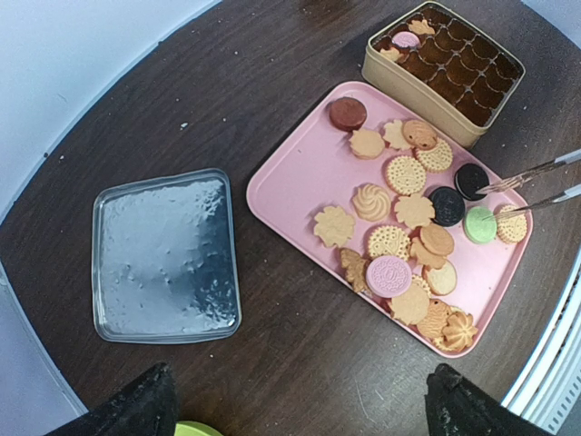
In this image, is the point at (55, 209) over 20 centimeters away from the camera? yes
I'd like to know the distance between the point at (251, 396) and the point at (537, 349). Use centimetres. 34.9
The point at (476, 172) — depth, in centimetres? 32.3
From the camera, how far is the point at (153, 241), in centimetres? 32.4
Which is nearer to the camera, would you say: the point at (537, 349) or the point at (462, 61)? point at (537, 349)
